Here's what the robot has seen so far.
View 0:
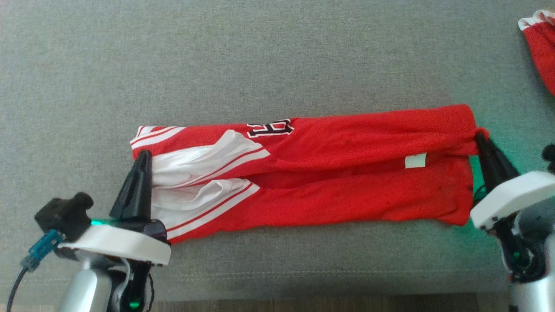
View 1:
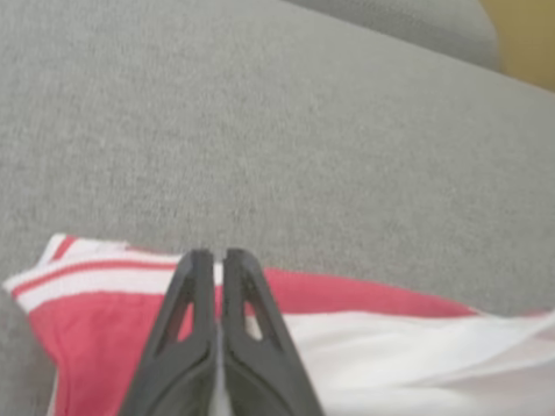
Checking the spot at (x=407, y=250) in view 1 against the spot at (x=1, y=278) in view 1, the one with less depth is the spot at (x=1, y=278) in view 1.
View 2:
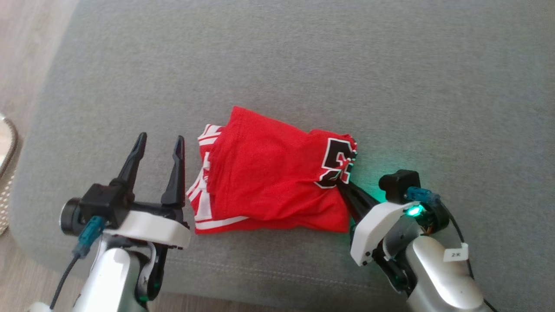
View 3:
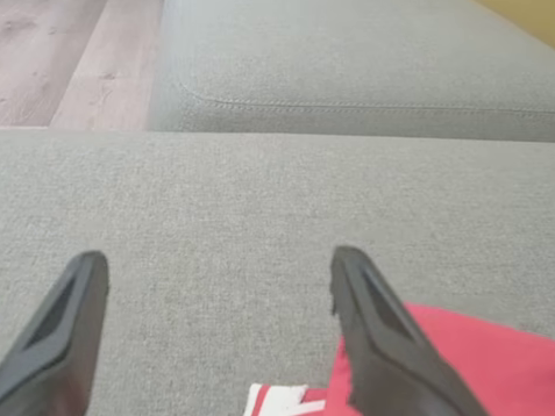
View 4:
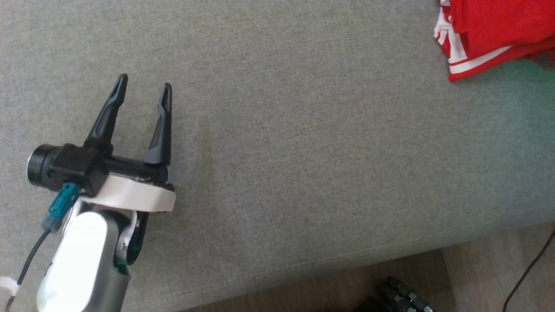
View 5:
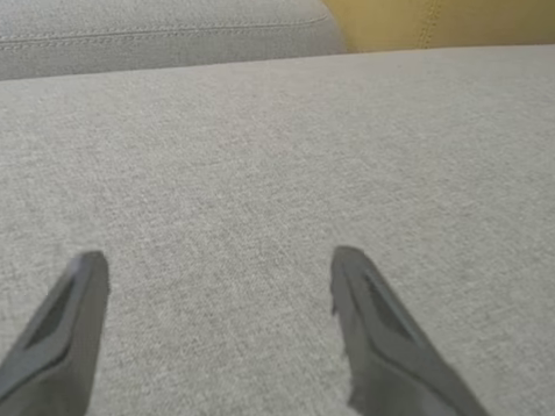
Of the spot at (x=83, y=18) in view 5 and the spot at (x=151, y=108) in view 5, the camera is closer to the spot at (x=151, y=108) in view 5.
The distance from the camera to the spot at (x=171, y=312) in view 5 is six inches.
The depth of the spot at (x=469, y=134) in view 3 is twenty-six inches.
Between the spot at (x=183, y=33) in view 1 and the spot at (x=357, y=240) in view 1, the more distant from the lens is the spot at (x=183, y=33) in view 1.
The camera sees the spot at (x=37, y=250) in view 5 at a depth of seven inches.
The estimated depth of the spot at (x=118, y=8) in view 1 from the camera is eleven inches.
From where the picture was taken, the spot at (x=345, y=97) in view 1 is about twelve inches away.
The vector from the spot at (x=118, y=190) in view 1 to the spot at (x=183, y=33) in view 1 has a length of five inches.
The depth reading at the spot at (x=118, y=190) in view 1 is eight inches.
